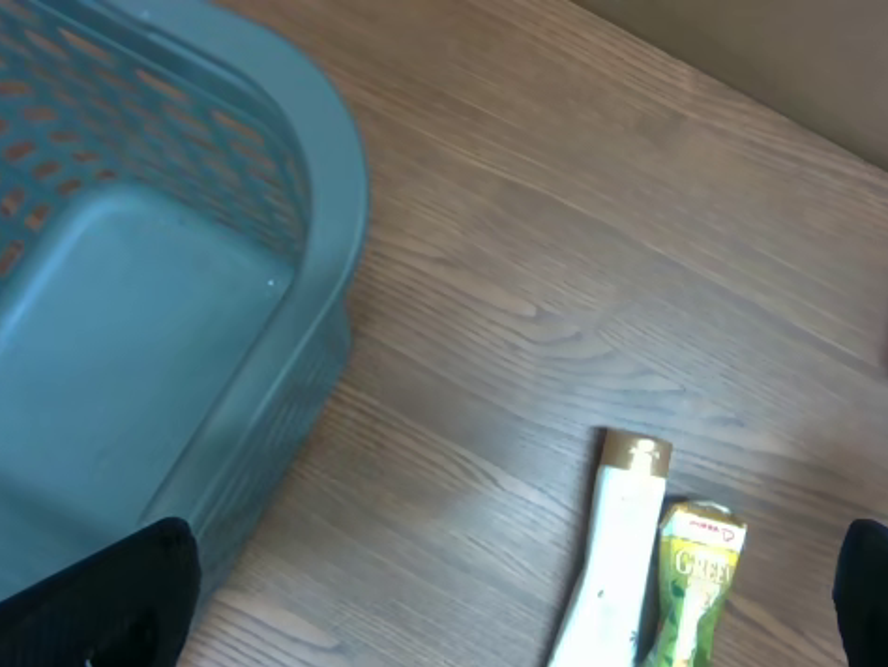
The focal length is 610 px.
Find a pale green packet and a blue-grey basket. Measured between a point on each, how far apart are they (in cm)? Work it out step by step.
Pale green packet: at (701, 533), depth: about 41.9 cm
Blue-grey basket: at (193, 272), depth: about 44.8 cm
Difference across the image: about 40.9 cm
Depth difference = 44.8 - 41.9 = 2.9 cm
Straight-line distance = sqrt(difference across the image^2 + depth difference^2) = sqrt(40.9^2 + 2.9^2) = 41.0 cm
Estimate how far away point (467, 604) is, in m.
0.440
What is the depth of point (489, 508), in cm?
45.1
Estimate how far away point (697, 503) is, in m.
0.437
